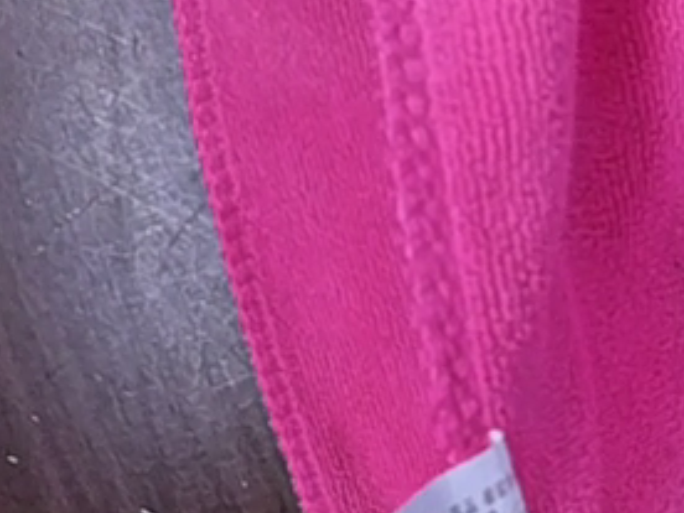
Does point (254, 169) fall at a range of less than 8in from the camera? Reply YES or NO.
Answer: YES
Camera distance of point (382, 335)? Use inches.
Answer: 5.3in
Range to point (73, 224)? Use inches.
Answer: 5.9in
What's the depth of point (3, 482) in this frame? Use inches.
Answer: 6.5in
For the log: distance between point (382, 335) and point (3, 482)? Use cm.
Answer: 9.2cm
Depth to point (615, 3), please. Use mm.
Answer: 115mm
